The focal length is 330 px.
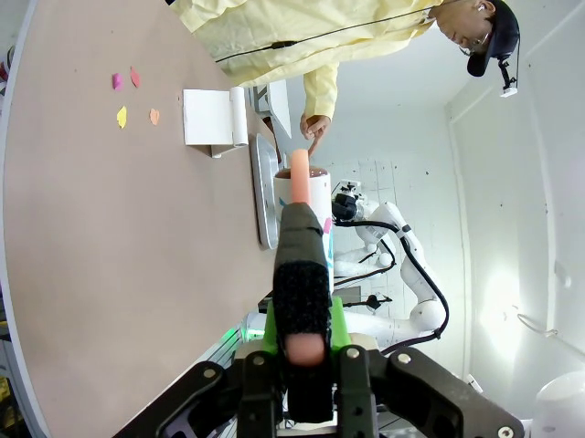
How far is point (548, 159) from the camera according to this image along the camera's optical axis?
1.821 meters

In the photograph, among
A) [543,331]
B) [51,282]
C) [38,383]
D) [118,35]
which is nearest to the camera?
[38,383]

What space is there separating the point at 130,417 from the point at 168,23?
57.9 centimetres

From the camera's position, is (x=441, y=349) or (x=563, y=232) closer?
(x=563, y=232)

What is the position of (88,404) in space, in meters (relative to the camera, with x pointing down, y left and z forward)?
(0.160, 0.200, 0.239)

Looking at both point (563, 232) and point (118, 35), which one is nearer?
point (118, 35)

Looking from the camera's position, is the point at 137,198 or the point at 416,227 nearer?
the point at 137,198

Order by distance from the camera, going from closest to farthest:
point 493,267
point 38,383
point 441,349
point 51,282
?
point 38,383 < point 51,282 < point 493,267 < point 441,349

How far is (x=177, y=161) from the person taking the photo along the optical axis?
487 mm

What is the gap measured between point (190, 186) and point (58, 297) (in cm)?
33.2

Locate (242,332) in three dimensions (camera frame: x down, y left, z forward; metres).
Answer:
(0.345, 0.201, 1.131)

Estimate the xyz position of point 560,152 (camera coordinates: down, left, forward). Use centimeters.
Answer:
(-56.1, -175.9, 167.3)

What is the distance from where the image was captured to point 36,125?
209 millimetres

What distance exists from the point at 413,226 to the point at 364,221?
8.892 ft

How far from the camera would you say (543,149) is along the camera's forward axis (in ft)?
6.119

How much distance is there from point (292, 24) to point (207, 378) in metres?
0.898

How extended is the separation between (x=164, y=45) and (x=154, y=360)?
46.9cm

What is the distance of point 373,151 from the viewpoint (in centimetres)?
375.1

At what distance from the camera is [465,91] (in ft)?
9.753

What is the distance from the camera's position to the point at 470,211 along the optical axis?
132.79 inches

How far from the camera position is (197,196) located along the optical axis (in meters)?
0.560

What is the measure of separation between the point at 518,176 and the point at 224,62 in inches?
98.04

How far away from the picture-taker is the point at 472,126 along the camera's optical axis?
3013 mm
